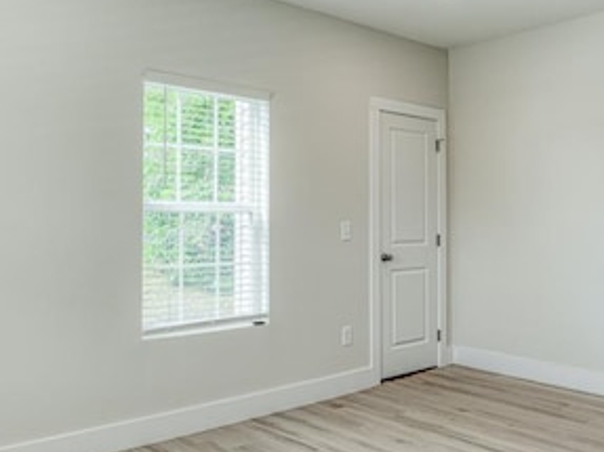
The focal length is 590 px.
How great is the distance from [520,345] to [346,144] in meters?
2.11

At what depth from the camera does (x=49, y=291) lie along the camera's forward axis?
3.00 m

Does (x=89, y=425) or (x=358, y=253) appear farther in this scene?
(x=358, y=253)

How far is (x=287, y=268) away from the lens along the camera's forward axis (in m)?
3.97

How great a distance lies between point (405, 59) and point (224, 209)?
2.11 meters

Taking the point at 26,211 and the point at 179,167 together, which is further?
the point at 179,167

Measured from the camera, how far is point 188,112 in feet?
11.7

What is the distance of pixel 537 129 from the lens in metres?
4.56

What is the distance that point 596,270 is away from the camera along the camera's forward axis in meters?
4.22

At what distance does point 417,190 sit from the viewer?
4.86 m

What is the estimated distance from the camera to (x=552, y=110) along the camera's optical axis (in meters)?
4.47

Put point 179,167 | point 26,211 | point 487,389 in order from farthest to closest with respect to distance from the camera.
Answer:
point 487,389 > point 179,167 > point 26,211

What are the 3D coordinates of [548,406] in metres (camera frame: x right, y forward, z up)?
(1.64, 3.92, -1.21)

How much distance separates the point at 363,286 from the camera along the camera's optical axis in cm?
442

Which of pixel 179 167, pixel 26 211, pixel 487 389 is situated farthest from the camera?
pixel 487 389

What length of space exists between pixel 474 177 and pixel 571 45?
122cm

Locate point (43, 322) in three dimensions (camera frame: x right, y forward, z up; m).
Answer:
(-1.30, 2.98, -0.49)

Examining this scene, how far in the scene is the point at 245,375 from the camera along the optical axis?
12.3ft

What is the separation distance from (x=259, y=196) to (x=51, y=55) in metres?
1.45

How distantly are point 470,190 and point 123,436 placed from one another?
10.9 ft

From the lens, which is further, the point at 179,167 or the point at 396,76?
the point at 396,76

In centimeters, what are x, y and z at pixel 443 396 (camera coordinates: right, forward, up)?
(100, 418, -121)

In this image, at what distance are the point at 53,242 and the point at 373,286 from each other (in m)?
2.35
